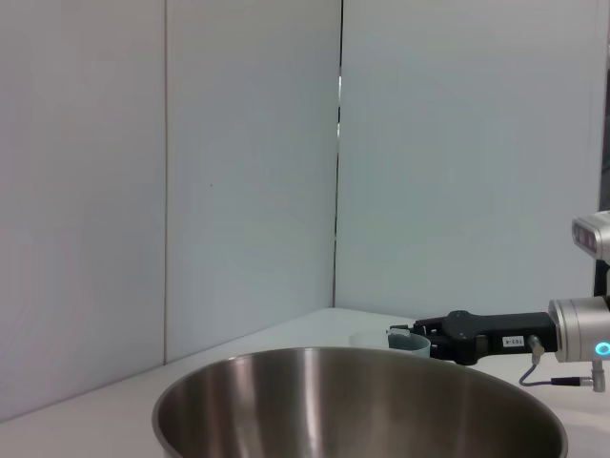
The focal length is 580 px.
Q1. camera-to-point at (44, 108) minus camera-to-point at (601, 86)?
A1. -0.266 m

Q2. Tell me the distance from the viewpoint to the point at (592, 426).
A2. 0.520 m

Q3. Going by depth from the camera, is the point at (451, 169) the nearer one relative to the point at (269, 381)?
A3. no

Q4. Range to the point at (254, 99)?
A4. 0.774 m

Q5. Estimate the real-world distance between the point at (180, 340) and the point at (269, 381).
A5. 0.302 m

